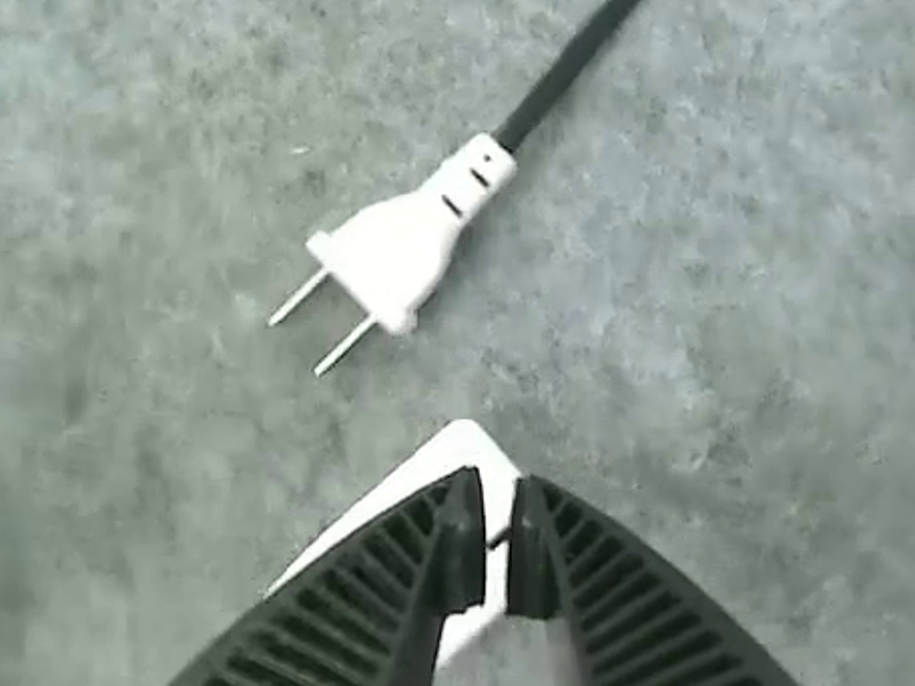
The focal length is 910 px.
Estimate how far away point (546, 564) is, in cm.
11.3
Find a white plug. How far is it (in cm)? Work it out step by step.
Position in the image: (390, 253)
Edge pixels: (371, 208), (426, 299)
Size in the image = √((426 - 371)² + (299 - 208)²) = 106 px
True size ≈ 2.1 cm
Depth = focal length · true size / size in the image = 910 · 2.1 / 106 = 18.0 cm
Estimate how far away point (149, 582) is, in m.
0.174
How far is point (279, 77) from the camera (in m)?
0.184
